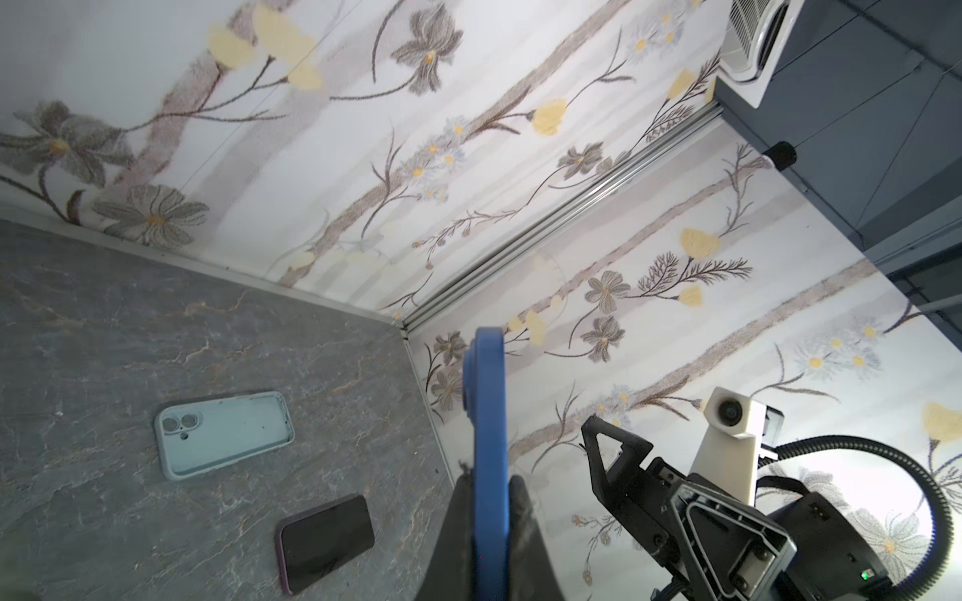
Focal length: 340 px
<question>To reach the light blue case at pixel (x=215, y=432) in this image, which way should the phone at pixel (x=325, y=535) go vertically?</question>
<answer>up</answer>
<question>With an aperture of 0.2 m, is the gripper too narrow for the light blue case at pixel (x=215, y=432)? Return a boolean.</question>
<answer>false</answer>
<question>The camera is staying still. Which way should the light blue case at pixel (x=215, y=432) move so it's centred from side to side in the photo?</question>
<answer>right</answer>
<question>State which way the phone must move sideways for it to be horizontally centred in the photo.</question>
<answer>right</answer>
